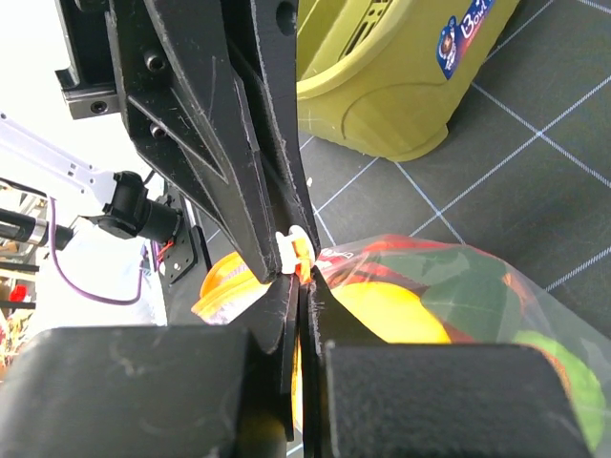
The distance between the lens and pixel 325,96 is 27.8 cm.
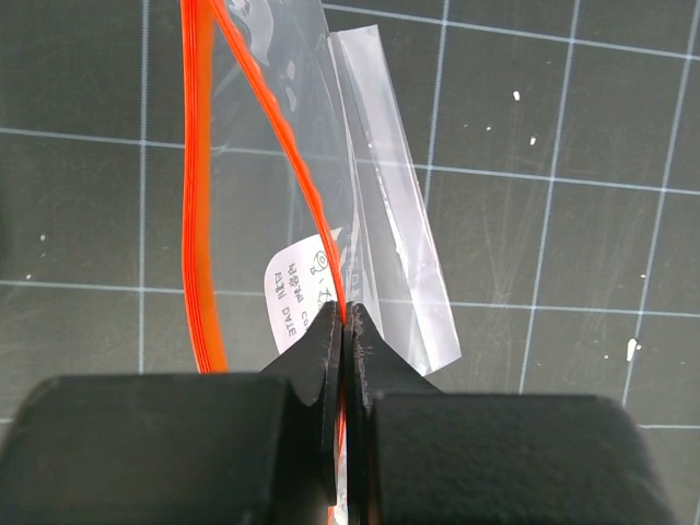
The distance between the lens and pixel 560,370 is 37.6 cm.
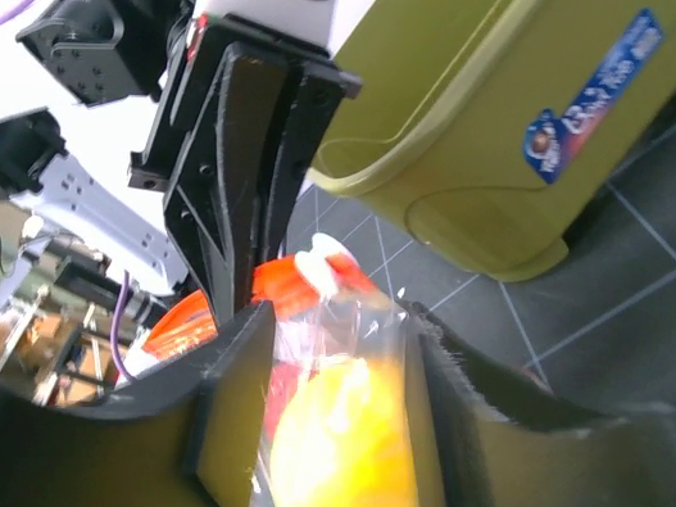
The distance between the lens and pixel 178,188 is 23.1 cm.
